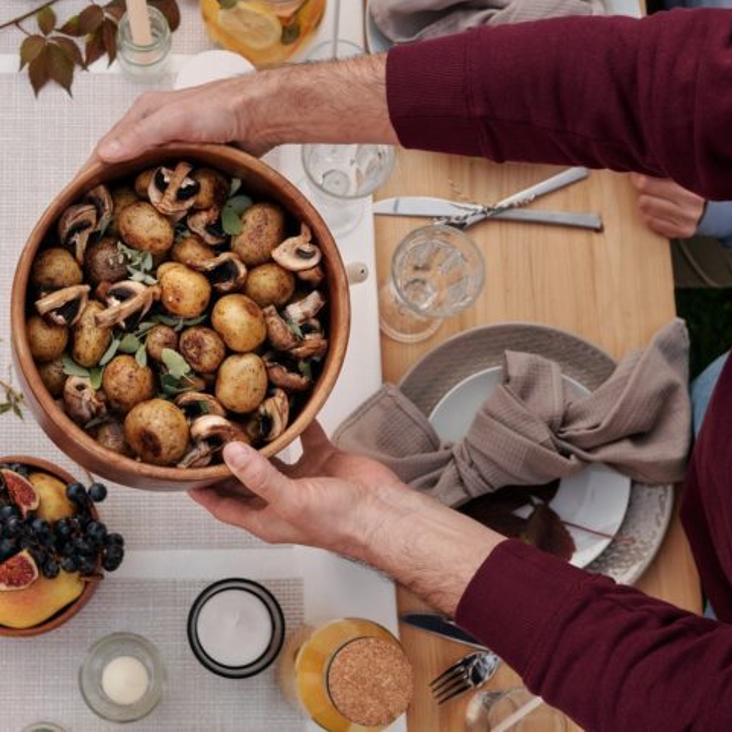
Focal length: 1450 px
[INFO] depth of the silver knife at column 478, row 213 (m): 1.4
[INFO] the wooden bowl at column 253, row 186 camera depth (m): 1.2
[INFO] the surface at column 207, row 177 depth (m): 1.2
